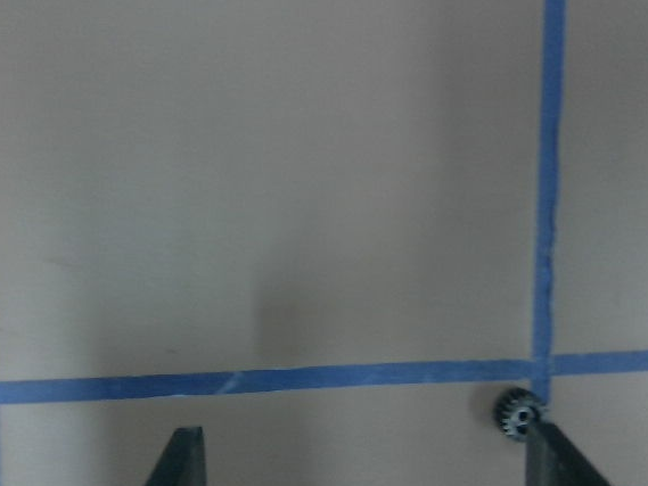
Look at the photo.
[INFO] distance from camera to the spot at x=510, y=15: 228 mm
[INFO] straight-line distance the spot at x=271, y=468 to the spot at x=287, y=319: 67 mm
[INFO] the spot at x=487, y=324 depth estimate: 237 mm
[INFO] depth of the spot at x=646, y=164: 238 mm
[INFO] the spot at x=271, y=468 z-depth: 233 mm
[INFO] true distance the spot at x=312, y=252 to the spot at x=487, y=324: 85 mm
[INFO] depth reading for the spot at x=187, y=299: 225 mm
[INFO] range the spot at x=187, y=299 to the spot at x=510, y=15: 185 mm
